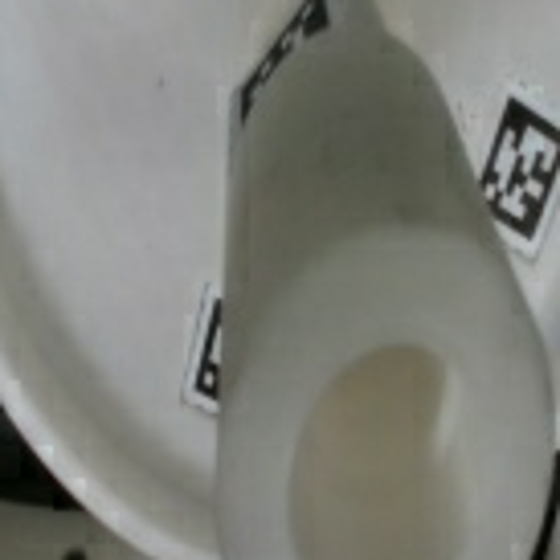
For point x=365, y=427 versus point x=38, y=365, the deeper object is point x=38, y=365.
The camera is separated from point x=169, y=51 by 7 inches.
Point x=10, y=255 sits 7 inches from the camera.
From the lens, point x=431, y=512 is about 4 inches away.
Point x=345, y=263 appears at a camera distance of 3 inches.
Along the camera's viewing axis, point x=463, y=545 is 3 inches out.
